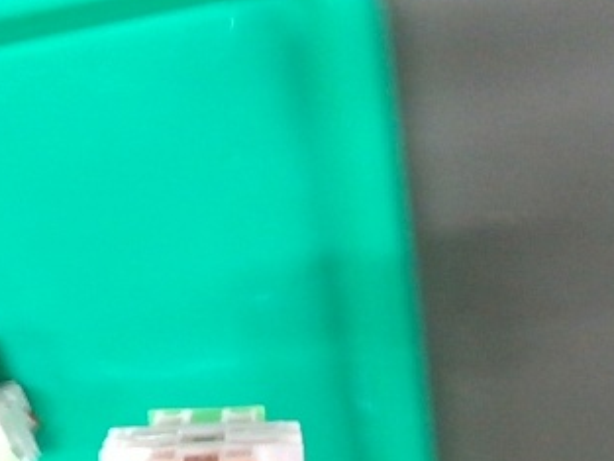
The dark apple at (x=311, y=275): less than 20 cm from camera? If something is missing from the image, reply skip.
skip

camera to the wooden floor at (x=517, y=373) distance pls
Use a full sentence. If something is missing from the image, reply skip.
skip

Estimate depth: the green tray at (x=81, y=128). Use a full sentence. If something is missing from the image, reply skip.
From the lens, the green tray at (x=81, y=128) is about 28.7 cm away.

